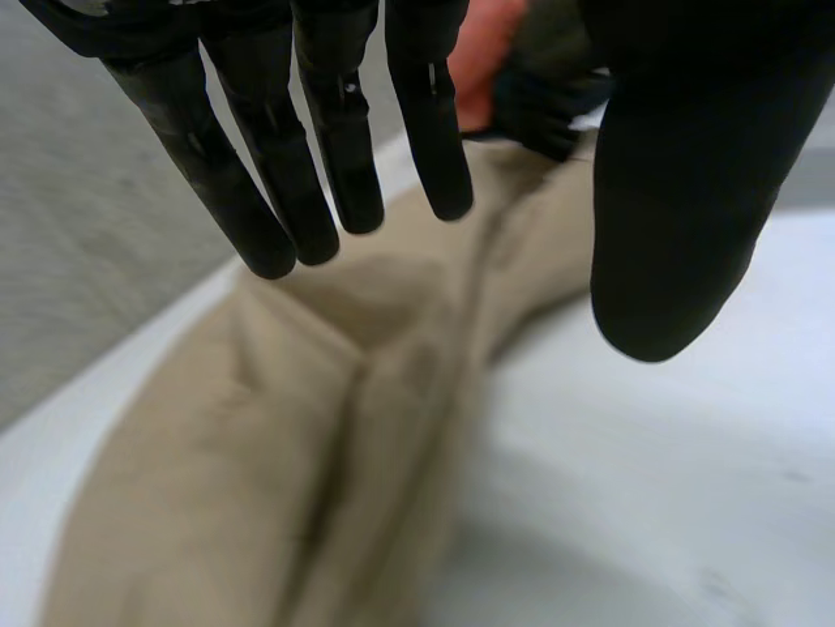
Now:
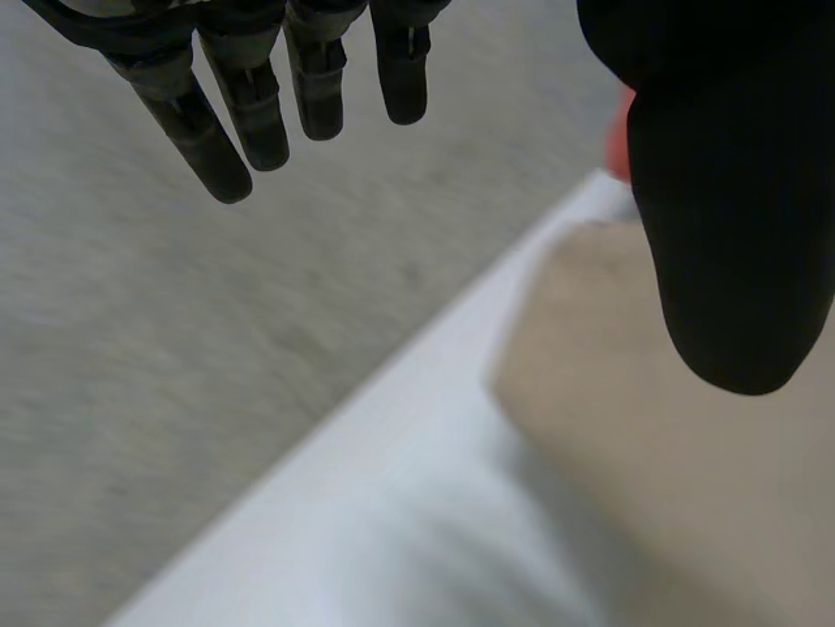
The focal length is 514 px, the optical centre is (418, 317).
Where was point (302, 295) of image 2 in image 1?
[112, 202]
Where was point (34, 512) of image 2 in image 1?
out of view
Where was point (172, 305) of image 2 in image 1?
out of view
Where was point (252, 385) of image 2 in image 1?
[56, 288]
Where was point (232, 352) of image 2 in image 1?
[32, 252]
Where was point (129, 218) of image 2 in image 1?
out of view
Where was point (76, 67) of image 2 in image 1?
out of view
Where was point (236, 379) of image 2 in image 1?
[37, 281]
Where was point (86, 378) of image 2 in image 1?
out of view
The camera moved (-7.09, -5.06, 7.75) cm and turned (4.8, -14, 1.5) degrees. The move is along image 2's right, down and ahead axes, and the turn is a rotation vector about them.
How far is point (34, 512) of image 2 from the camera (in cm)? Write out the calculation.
Same point in image 1: out of view, so can't triangulate
Estimated depth ≈ 48.7 cm
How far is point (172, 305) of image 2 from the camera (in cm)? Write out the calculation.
Same point in image 1: out of view, so can't triangulate
Estimated depth ≈ 54.8 cm
